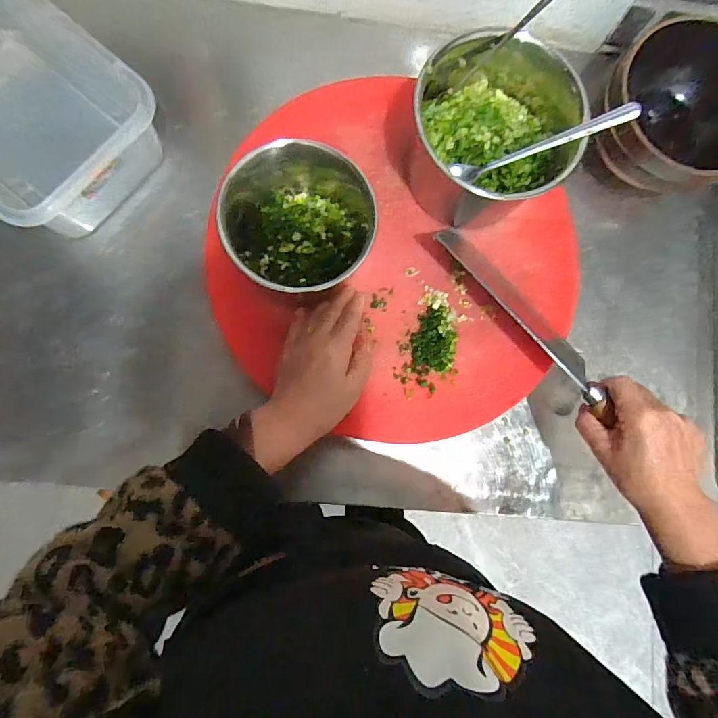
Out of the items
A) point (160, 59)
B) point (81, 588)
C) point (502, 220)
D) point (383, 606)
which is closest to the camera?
point (383, 606)

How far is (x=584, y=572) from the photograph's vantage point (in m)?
1.218

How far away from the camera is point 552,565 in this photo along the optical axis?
124.2 centimetres

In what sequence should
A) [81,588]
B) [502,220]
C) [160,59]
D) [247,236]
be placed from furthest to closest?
[160,59] → [502,220] → [247,236] → [81,588]

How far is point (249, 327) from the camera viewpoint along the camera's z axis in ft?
1.468

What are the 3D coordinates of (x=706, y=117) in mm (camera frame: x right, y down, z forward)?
(417, -289, 515)

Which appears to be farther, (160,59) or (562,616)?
(562,616)

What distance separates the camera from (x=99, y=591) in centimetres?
27.0

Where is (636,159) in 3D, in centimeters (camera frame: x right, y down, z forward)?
(31.3, -22.5, 48.4)

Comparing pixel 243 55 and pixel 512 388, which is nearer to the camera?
pixel 512 388

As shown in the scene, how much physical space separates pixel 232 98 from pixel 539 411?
2.054 feet

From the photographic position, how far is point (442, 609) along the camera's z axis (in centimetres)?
22.2

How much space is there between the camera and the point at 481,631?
221mm

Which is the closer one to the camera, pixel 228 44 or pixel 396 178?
pixel 396 178

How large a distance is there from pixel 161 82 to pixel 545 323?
2.039 feet

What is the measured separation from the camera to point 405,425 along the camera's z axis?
45.1 cm

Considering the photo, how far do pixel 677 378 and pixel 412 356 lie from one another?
1.103 ft

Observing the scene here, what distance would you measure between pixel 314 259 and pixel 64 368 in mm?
296

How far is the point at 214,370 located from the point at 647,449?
1.443 feet

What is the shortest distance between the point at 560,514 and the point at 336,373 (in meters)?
0.327

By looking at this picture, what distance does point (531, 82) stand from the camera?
0.465 m

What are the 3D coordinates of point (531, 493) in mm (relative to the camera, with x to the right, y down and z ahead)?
(199, 156, 495)

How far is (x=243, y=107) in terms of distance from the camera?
2.149 feet
